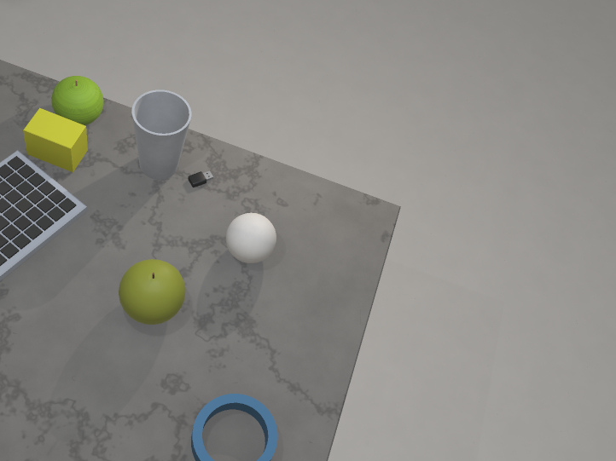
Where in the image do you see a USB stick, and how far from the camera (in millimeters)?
(200,178), 1098 millimeters

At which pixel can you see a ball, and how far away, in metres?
(251, 238), 1.002 metres

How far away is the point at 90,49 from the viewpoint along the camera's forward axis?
2035 mm

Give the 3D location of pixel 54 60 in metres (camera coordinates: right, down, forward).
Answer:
(-0.646, -0.434, 1.994)

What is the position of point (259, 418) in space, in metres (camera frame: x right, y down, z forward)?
(-0.057, 0.223, 0.932)

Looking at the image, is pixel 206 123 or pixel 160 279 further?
pixel 206 123

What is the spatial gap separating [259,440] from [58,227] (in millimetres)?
373

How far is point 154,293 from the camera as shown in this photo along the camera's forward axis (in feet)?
3.04

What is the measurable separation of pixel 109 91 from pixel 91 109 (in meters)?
0.94

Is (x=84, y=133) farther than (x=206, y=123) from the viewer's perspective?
No

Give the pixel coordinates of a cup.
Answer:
(160,119)

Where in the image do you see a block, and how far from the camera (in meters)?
(55, 140), 1.030 meters

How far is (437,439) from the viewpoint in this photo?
1.66 metres

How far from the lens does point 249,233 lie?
1002 mm

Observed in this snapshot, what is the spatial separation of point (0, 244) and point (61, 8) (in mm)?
1297

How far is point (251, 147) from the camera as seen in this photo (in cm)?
196.9

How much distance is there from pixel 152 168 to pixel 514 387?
1.06 metres

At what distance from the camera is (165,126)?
1.08m

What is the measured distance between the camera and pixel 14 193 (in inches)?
40.18

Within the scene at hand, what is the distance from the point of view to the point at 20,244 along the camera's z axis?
98.4cm
